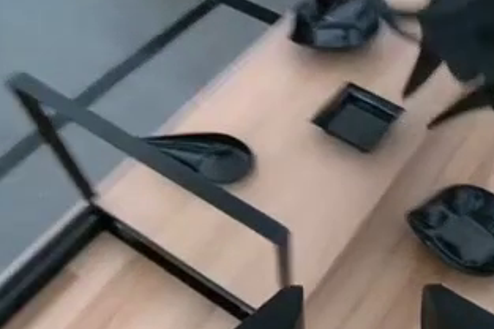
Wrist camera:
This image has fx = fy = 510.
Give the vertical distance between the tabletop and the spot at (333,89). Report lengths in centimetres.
4.7

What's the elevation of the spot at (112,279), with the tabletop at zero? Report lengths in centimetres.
0.0

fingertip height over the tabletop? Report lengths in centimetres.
28.7

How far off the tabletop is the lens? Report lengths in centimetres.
39.0

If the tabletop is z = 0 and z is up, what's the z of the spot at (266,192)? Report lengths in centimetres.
4.6

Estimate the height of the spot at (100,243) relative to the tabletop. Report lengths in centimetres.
0.0

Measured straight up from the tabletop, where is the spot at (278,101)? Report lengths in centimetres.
4.7

